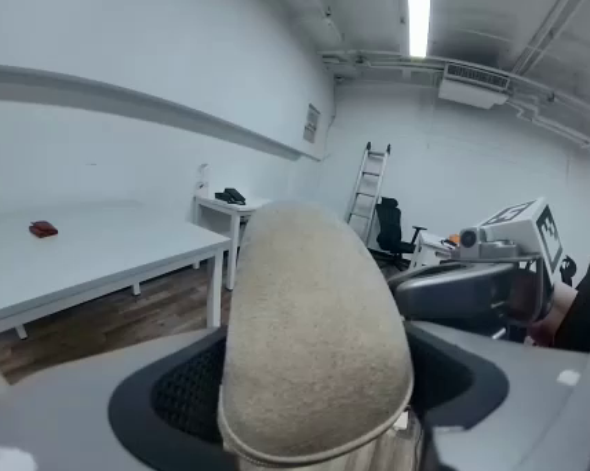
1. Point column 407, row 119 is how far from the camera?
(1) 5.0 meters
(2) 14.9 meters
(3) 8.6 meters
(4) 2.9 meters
(4)
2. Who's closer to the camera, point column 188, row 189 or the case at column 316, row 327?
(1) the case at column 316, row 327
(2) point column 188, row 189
(1)
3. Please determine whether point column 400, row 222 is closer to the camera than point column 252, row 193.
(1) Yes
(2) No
(2)
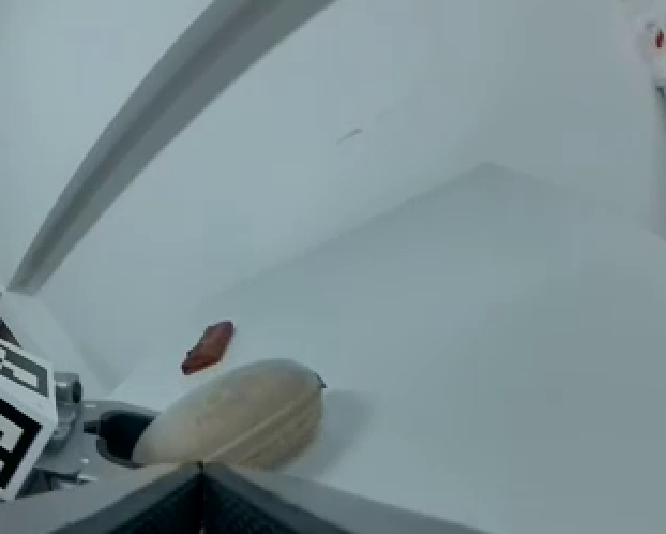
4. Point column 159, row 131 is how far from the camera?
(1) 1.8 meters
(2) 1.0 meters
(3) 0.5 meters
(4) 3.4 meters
(2)
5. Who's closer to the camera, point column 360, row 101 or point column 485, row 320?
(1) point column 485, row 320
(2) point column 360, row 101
(1)
